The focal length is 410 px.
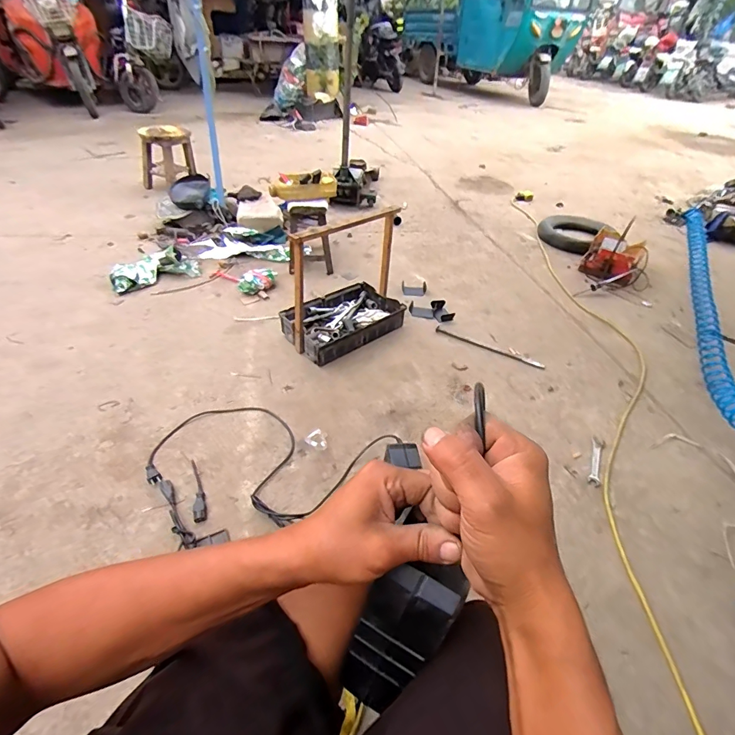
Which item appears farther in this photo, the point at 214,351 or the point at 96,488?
the point at 214,351

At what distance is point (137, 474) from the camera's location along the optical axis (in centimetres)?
86.2

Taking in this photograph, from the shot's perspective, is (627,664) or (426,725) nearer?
(426,725)

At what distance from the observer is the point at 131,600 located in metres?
0.298

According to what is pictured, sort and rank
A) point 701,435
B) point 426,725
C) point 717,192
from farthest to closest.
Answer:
point 717,192
point 701,435
point 426,725

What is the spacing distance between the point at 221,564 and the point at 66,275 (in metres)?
1.483

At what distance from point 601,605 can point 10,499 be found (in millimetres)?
1129

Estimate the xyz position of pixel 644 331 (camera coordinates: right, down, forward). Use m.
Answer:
(0.861, -0.111, 1.242)

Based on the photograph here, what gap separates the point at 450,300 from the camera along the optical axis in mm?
1359

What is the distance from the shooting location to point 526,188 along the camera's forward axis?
208.0cm

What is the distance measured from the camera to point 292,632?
0.340 metres

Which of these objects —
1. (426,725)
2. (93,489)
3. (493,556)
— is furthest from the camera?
(93,489)

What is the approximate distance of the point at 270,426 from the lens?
3.218ft

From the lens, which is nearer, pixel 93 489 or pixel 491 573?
pixel 491 573

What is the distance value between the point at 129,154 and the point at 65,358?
4.867 ft

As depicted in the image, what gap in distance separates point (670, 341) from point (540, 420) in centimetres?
55.5

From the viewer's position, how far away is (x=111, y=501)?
82.1 cm

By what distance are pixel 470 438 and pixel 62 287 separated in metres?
1.499

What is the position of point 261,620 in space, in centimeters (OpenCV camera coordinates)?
(-9.1, 21.7, 35.2)

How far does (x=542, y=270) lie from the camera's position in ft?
4.986

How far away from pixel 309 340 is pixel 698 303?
128.3 cm

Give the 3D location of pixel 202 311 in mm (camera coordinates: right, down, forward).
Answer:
(-497, -170, 1258)

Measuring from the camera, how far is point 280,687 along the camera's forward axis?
32.5 centimetres
